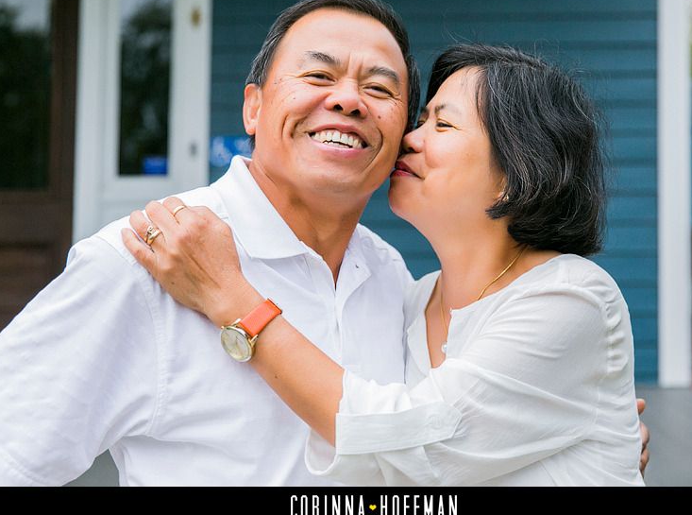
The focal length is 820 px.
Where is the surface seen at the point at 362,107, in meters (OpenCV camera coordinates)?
(0.03, -0.31, 1.67)

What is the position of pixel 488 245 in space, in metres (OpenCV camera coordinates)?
(0.31, -0.03, 1.76)

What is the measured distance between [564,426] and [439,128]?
68 cm

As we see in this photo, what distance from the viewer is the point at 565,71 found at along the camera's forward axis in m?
1.84

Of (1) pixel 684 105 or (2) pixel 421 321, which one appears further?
(1) pixel 684 105

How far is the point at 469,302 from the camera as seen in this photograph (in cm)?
175

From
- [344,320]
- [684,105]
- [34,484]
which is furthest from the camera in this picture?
[684,105]

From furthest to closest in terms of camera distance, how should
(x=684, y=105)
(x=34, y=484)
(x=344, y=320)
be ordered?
(x=684, y=105) > (x=344, y=320) > (x=34, y=484)

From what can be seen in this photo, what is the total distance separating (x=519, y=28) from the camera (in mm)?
4837

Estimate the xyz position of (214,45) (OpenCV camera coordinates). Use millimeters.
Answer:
(-794, -1281, 4952)

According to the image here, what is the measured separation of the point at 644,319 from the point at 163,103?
317 cm

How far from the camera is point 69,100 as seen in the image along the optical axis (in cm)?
496

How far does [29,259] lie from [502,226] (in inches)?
156

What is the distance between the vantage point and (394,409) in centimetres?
138

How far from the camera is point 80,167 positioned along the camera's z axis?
491cm

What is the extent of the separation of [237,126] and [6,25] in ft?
5.50

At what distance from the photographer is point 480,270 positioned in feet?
5.78

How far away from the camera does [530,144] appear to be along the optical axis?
1.69 m

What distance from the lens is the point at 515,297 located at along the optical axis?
5.06 feet

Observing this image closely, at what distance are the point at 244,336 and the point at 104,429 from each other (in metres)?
0.29

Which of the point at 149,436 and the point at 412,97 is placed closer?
the point at 149,436

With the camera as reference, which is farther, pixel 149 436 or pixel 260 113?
pixel 260 113

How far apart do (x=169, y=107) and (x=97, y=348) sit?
379 centimetres
